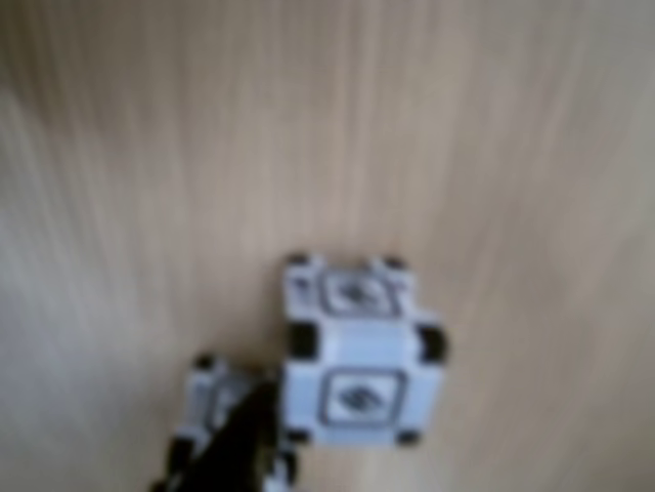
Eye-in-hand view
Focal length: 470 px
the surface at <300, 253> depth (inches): 5.7
